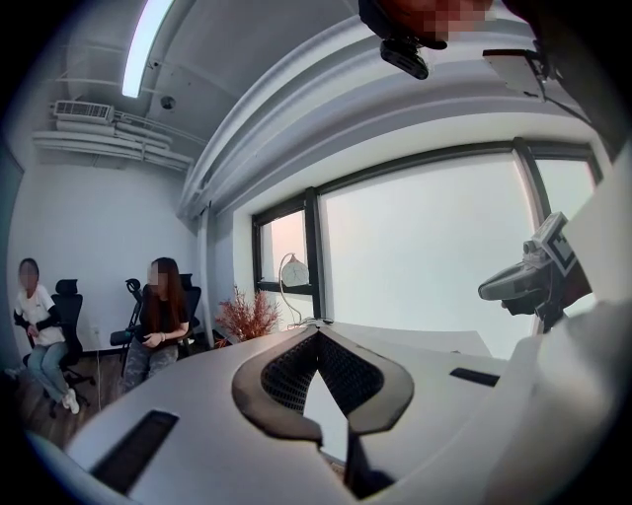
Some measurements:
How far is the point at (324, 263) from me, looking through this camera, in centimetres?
Somewhere near 128.4 centimetres.
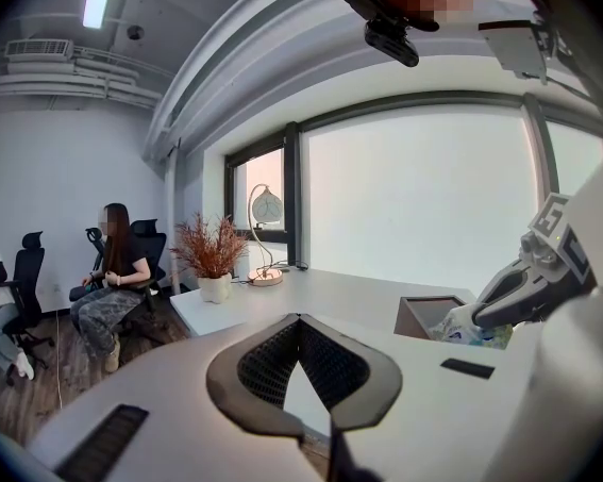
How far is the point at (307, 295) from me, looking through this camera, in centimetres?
Somewhere near 53.8 centimetres.
